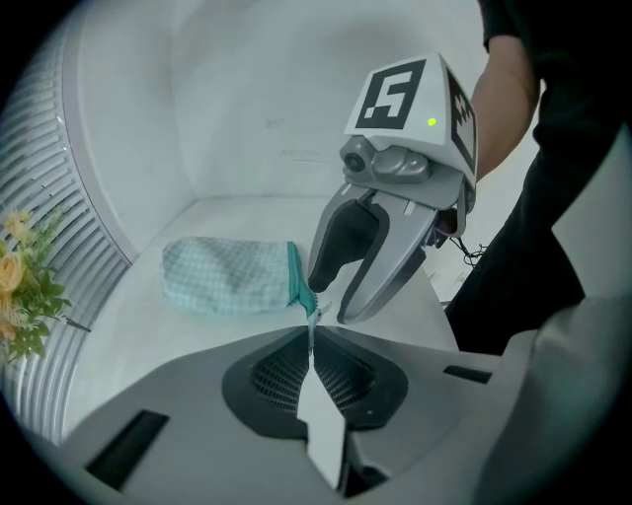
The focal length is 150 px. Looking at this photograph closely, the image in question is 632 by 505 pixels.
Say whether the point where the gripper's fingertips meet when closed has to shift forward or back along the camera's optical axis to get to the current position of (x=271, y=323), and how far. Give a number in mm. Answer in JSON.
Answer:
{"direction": "forward", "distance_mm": 54}

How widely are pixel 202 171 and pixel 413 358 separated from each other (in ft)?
1.957

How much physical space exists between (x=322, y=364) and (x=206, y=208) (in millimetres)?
498

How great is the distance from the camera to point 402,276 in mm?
101

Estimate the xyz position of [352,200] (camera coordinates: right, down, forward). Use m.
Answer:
(0.035, -0.050, 0.136)

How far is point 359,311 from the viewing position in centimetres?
10.3

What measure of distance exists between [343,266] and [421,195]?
0.157 m

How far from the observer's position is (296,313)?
6.92 inches

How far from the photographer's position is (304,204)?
388 mm

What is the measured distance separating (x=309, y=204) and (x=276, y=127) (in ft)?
0.725

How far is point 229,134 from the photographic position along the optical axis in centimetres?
30.9

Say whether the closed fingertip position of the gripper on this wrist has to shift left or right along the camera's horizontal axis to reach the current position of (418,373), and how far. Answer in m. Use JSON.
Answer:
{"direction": "right", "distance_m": 0.024}

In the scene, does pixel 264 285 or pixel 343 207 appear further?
pixel 264 285

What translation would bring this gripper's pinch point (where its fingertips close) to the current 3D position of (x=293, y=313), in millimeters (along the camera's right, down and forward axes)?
(-35, 22, 65)

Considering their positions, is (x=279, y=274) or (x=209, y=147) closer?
(x=279, y=274)

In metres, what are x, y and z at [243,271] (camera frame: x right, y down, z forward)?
(-0.099, 0.026, 0.192)

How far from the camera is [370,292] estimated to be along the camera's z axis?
0.103 metres

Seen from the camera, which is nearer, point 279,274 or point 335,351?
point 335,351

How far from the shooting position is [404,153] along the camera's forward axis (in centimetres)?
9.5

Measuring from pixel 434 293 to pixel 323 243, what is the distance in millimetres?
198

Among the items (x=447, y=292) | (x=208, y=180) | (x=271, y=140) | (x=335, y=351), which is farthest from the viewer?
(x=447, y=292)

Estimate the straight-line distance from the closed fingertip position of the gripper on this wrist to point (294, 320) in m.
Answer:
0.073

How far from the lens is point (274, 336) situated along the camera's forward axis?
0.069m

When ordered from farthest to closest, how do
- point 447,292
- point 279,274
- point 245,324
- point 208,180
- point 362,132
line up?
point 447,292 → point 208,180 → point 279,274 → point 245,324 → point 362,132

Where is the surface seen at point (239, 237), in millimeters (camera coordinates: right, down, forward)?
(-156, -32, 287)

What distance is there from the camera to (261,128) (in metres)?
0.304

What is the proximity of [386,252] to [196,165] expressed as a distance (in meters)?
0.575
